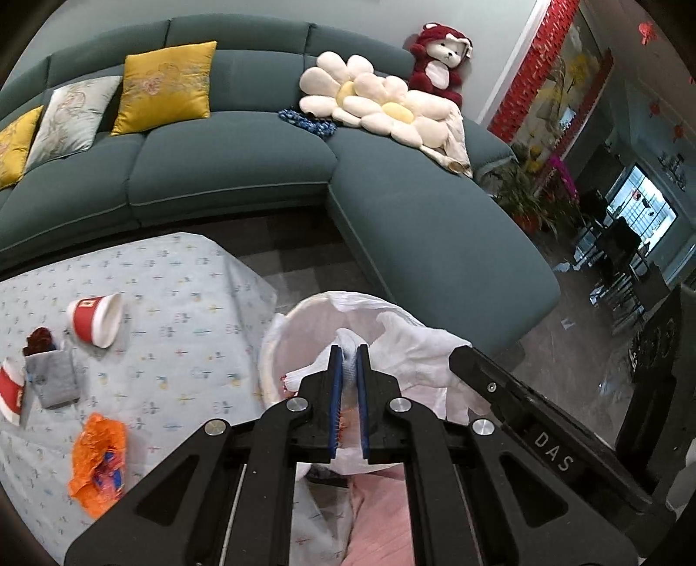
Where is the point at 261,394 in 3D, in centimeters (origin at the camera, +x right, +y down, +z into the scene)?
(-10.7, 13.6, 29.5)

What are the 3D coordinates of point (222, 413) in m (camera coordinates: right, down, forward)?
(-0.149, 0.155, 0.264)

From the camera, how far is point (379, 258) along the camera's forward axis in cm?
69.4

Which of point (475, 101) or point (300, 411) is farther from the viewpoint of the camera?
point (475, 101)

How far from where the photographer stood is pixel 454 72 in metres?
1.268

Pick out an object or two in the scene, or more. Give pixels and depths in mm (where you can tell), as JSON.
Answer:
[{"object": "table", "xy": [183, 305], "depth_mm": 331}, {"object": "white plastic liner", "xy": [300, 314], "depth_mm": 362}, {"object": "red plush bear", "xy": [440, 57]}, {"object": "glove", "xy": [418, 348], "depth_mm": 153}, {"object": "grey pouch", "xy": [55, 375]}, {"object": "tipped red paper cup", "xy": [98, 320]}]

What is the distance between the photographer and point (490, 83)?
1134 millimetres

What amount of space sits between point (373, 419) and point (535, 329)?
162.9cm

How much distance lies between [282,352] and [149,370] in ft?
0.609

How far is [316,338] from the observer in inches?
17.38

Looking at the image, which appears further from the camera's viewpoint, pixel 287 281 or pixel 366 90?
pixel 366 90

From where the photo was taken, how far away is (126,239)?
0.721 m

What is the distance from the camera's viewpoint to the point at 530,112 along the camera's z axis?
1.335 metres

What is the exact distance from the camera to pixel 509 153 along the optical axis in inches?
45.79

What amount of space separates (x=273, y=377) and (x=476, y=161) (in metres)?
1.355

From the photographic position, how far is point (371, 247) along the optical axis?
0.718 metres

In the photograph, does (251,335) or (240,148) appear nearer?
(251,335)

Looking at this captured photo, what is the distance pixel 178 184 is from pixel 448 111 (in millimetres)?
1233
